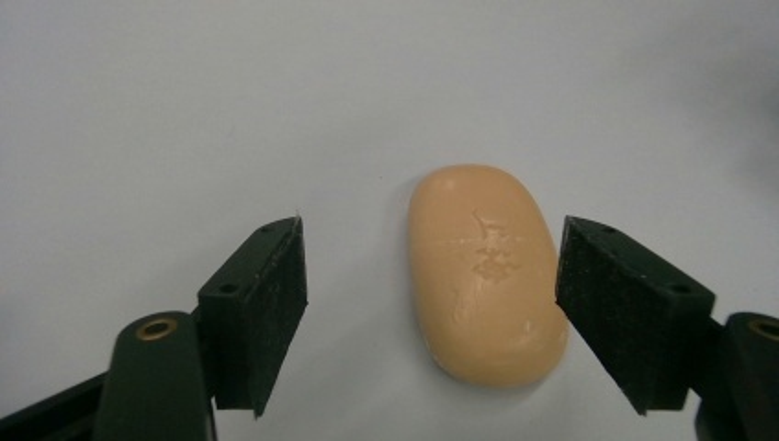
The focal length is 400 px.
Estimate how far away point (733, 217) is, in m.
0.193
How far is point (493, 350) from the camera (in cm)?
13.3
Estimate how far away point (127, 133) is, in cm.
20.1
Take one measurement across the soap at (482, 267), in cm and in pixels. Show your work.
Real span ≈ 8.9 cm
Opposite edges: (467, 165), (501, 386)
Apparent span = √((501 - 467)² + (386 - 165)²) = 224 px
